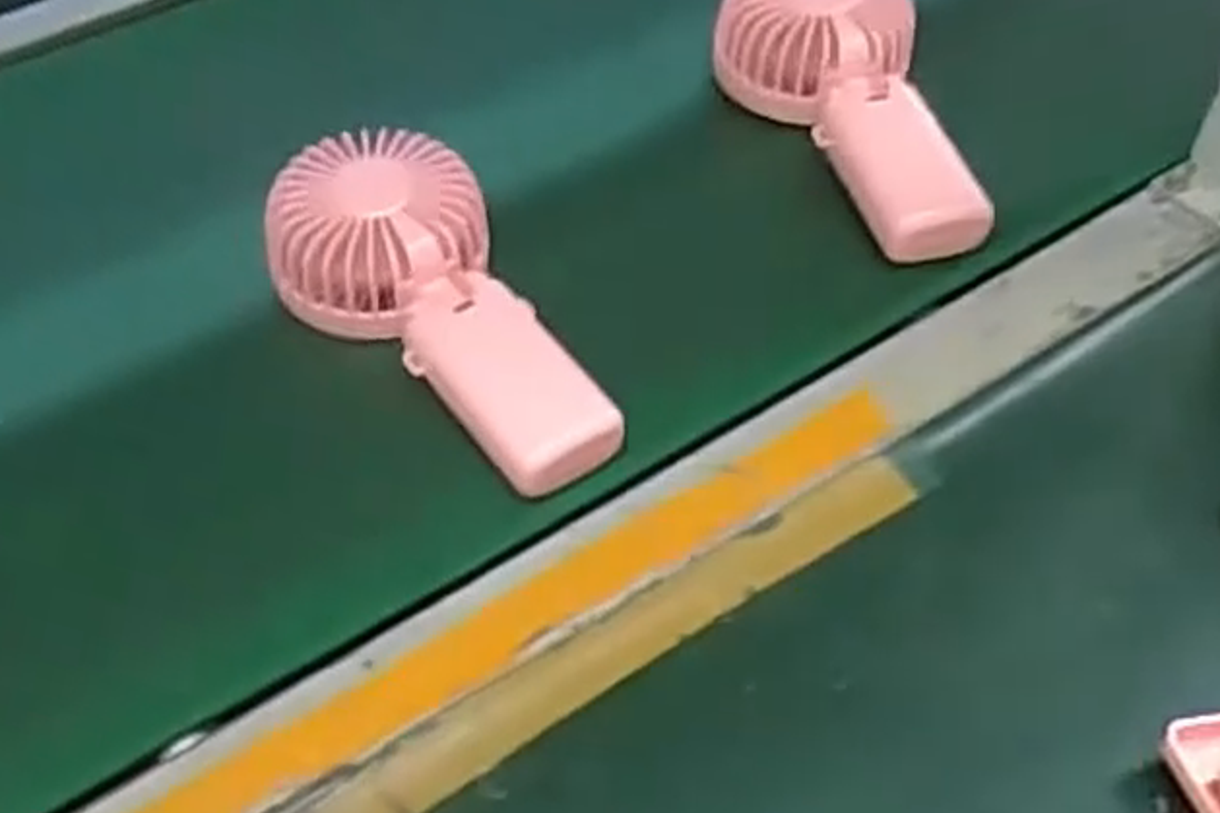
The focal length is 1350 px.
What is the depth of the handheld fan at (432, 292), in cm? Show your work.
Endpoints: (317, 140), (538, 498)
Real size ≈ 15.6 cm
Size in the image = √((538 − 317)² + (498 − 140)²) = 421 px
Depth = focal length × real size / size in the image = 1350 × 15.6 / 421 = 50.0 cm
